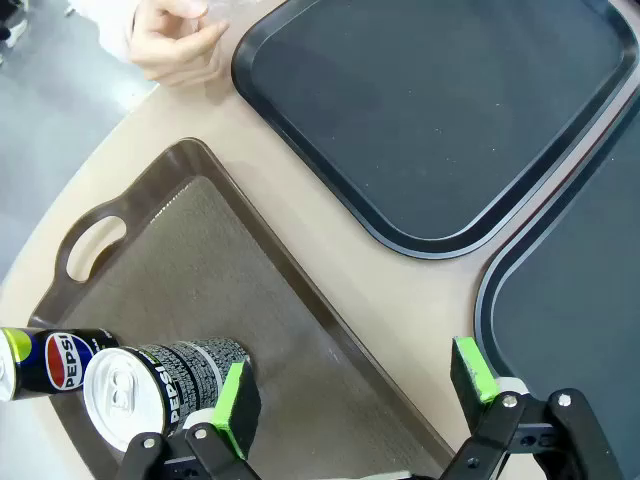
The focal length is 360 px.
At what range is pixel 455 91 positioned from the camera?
9.63 inches

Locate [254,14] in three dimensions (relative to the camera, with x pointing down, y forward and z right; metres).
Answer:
(-0.221, 0.295, -0.063)

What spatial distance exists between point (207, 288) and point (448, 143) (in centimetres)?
20.7

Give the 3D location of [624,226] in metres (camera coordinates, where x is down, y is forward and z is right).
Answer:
(-0.014, 0.205, 0.231)

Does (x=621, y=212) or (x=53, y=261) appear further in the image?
(x=53, y=261)

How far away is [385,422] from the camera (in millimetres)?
225

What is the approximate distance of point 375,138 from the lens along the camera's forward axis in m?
0.253

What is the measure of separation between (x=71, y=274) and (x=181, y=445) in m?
0.279

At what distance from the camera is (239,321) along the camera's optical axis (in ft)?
0.837

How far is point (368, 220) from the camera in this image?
0.246 meters

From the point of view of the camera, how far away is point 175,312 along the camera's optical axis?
0.267m

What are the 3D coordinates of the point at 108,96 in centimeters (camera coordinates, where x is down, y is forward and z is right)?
(-55.2, 110.8, -78.5)

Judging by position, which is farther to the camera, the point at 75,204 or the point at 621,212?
the point at 75,204

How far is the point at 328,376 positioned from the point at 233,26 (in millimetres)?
319

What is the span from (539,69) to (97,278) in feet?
1.391

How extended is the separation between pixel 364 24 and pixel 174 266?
255mm

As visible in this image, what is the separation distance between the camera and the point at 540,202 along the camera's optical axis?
0.224m

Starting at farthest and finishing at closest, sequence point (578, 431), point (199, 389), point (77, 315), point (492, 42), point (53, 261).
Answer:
point (53, 261), point (77, 315), point (492, 42), point (199, 389), point (578, 431)

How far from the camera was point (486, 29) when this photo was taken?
24.5 centimetres

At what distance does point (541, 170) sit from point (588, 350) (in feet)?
0.444

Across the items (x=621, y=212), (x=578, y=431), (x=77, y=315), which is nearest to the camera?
(x=578, y=431)

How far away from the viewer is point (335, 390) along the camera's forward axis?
23.5 cm

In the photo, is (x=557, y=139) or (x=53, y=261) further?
(x=53, y=261)
